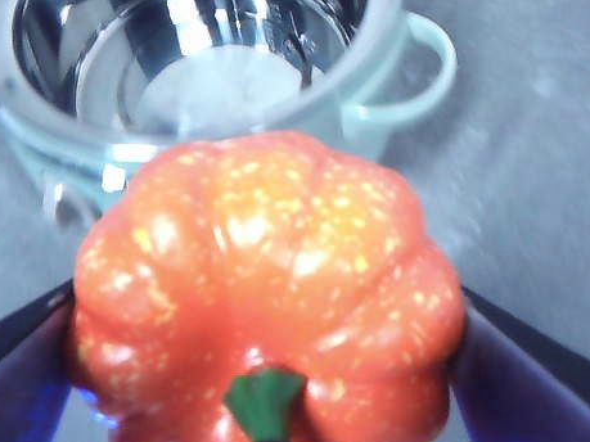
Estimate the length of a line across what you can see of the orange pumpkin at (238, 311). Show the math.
Physical size ≈ 6.7 cm
Opposite edges: (73, 313), (463, 309)
Apparent size = √((463 − 73)² + (313 − 309)²) = 390 px
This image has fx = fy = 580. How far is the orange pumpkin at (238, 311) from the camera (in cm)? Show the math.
Distance = focal length × physical size ÷ apparent size = 580 × 6.7 ÷ 390 = 10.0 cm
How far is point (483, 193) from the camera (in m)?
0.388
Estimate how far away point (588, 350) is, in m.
0.330
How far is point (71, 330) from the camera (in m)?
0.102
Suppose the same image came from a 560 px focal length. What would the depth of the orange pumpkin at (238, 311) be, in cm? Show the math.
Distance = focal length × physical size ÷ apparent size = 560 × 6.7 ÷ 390 = 9.6 cm
